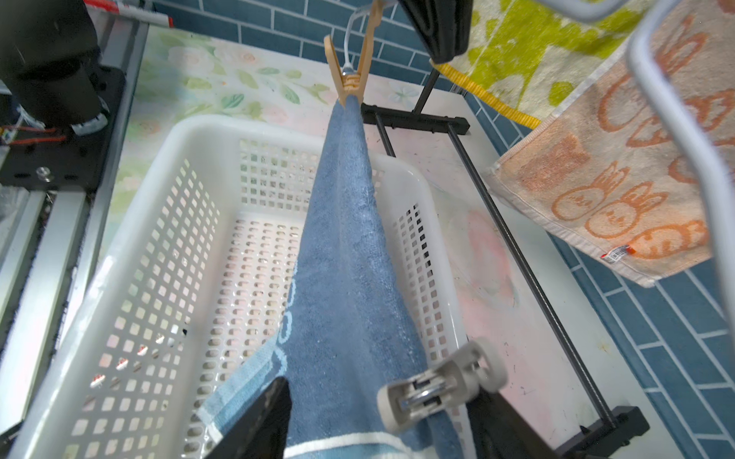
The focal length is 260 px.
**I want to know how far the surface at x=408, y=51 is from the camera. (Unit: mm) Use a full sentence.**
Measured from the camera, the surface at x=408, y=51 is 650mm away.

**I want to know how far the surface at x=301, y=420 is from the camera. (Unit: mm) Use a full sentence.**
Measured from the camera, the surface at x=301, y=420 is 209mm away.

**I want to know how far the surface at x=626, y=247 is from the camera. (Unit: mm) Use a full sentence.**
Measured from the camera, the surface at x=626, y=247 is 279mm away.

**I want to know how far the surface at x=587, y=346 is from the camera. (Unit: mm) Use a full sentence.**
Measured from the camera, the surface at x=587, y=346 is 426mm away.

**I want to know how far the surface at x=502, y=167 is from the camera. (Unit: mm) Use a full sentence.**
Measured from the camera, the surface at x=502, y=167 is 250mm away.

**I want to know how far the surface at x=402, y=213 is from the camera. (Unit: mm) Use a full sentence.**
Measured from the camera, the surface at x=402, y=213 is 333mm away.

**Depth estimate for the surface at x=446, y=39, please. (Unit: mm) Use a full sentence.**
The surface at x=446, y=39 has a depth from the camera of 124mm.

